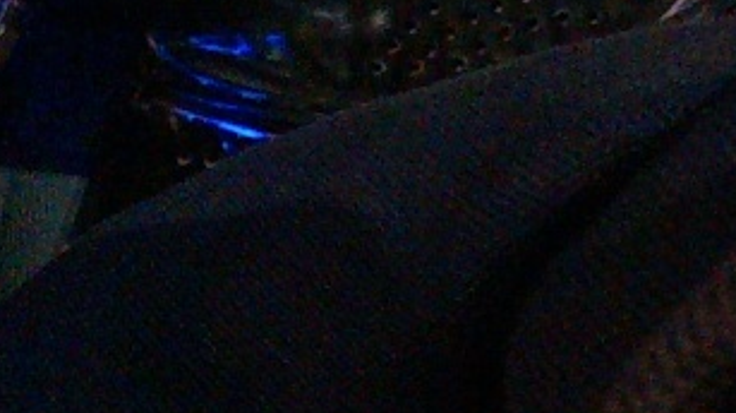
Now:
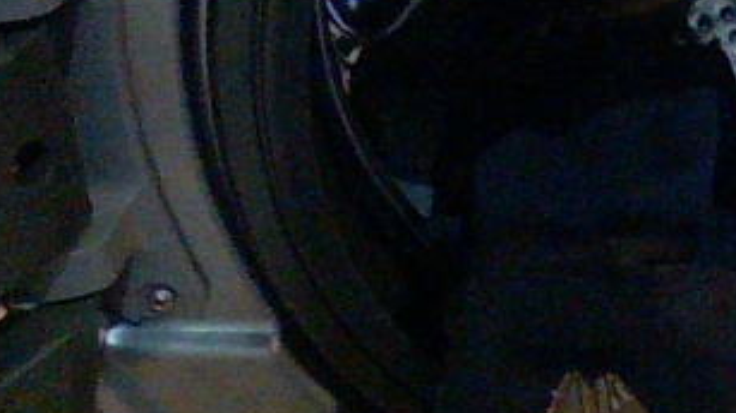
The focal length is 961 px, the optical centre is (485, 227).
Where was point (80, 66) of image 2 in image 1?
out of view
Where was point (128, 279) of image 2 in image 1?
out of view
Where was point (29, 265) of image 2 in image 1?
out of view
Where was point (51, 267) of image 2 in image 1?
out of view
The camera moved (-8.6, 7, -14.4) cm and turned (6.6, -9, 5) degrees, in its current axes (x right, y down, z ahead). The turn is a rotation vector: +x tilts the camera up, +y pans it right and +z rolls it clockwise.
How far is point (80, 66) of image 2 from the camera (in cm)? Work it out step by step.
Same point in image 1: out of view, so can't triangulate
Depth ~ 25.7 cm
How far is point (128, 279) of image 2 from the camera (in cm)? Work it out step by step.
Same point in image 1: out of view, so can't triangulate
Depth ~ 30.0 cm
